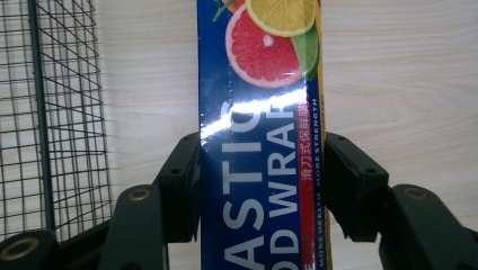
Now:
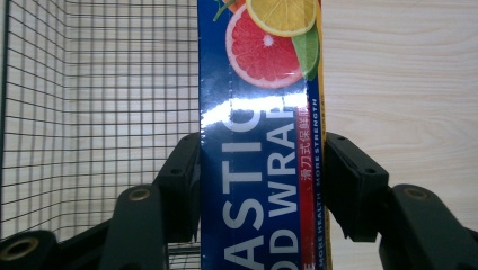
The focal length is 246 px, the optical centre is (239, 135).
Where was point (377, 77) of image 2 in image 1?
[336, 39]
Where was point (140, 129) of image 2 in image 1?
[17, 139]
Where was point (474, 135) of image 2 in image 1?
[467, 103]
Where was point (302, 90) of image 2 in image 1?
moved
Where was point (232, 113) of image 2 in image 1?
moved
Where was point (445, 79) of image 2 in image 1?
[425, 34]
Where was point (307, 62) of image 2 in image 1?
moved
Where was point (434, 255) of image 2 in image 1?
on the gripper
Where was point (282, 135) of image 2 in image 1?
moved
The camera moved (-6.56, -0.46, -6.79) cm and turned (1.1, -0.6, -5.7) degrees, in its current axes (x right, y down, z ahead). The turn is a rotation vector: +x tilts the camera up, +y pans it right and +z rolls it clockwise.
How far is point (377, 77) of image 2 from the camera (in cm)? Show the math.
Same point in image 1: (336, 39)
Lens distortion: small
Corrected for the turn = (336, 39) rotated by (-1.1, 0.6, 5.7) degrees = (347, 54)
Shift in x = 347 - 377 = -30 px
Pixels from centre = 347 - 239 = 108 px
Depth = (focal length * move right - pixels from centre * move ahead) / shift = (246 * (-6.56) - 108 * (-6.79)) / (-30) = (-1613.76 - (-733.32)) / (-30) = -880.44 / (-30) = 29.3 cm
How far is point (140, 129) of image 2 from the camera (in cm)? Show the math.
Same point in image 1: (17, 139)
Lens distortion: small
Corrected for the turn = (17, 139) rotated by (-1.1, 0.6, 5.7) degrees = (22, 122)
Shift in x = 22 - 140 = -118 px
Pixels from centre = 22 - 239 = -217 px
Depth = (focal length * move right - pixels from centre * move ahead) / shift = (246 * (-6.56) - (-217) * (-6.79)) / (-118) = (-1613.76 - 1473.43) / (-118) = -3087.19 / (-118) = 26.2 cm
